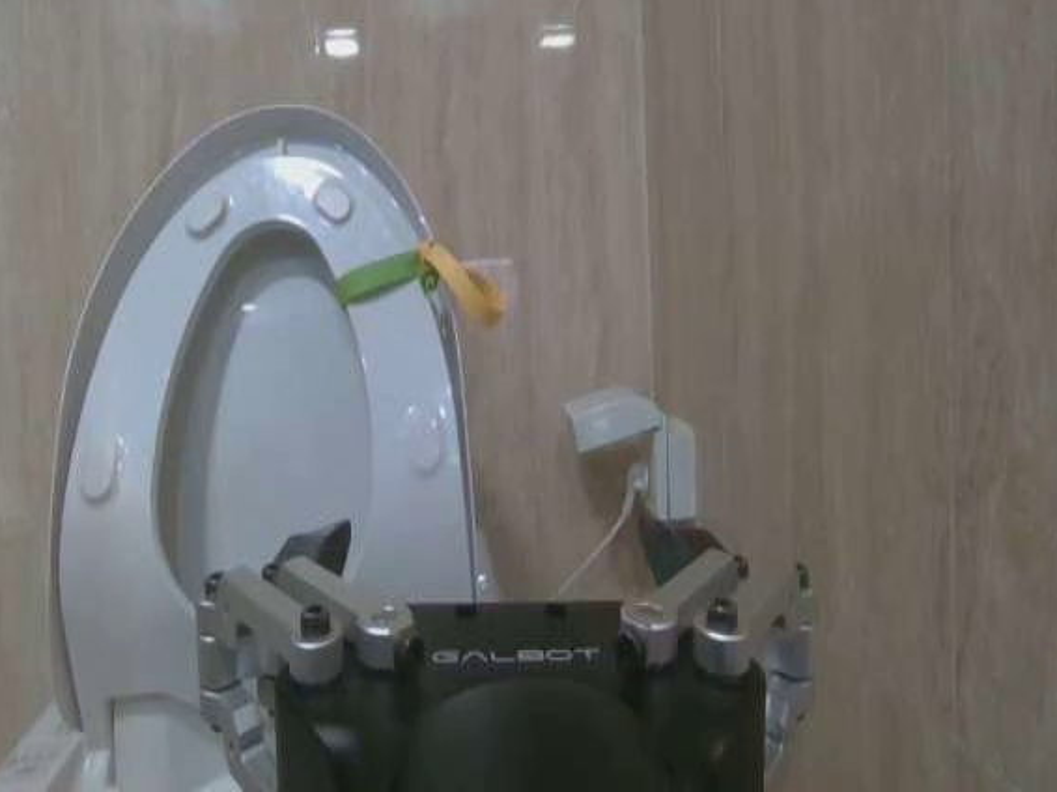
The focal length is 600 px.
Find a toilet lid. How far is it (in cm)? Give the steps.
Pixel: (288, 183)
Opposite edges: (61, 426), (461, 393)
Size in the image = sqrt((461 - 61)^2 + (426 - 393)^2) = 401 px
Actual size: about 37.7 cm
Depth = focal length * actual size / size in the image = 600 * 37.7 / 401 = 56.4 cm
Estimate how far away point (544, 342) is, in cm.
93.0
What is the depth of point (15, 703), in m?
0.871
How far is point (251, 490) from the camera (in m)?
0.616
